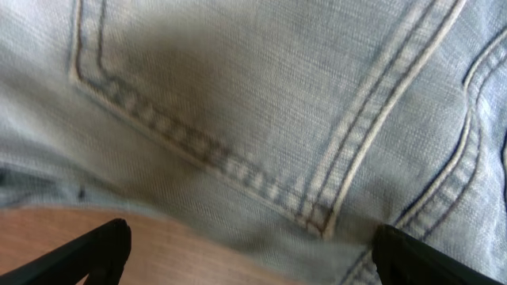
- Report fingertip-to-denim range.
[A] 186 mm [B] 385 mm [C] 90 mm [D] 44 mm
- D
